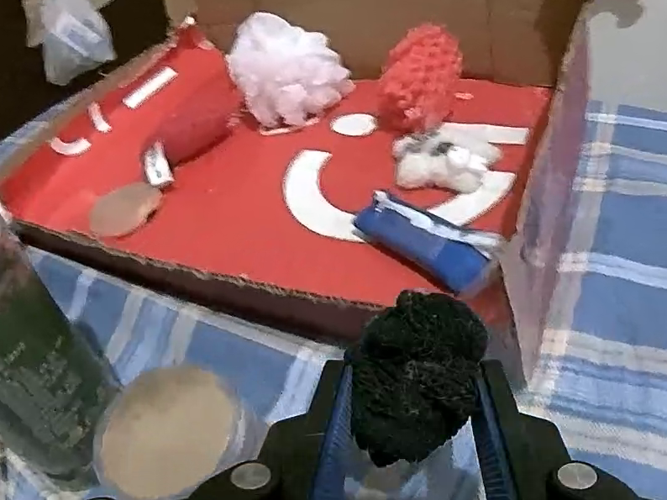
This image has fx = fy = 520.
Q: Turned a quarter turn clockwise, would the tan-lidded jar sit above the black fuzzy ball in the picture?
A: yes
Q: If a portrait-mode effect kept the foreground crisp and blurred the background, which of the tan-lidded jar or the blue packet @ (427, 239) would end up blurrier?
A: the blue packet
Q: Suppose the camera faces due south. Is the tan-lidded jar on the west or east side of the black fuzzy ball?
A: east
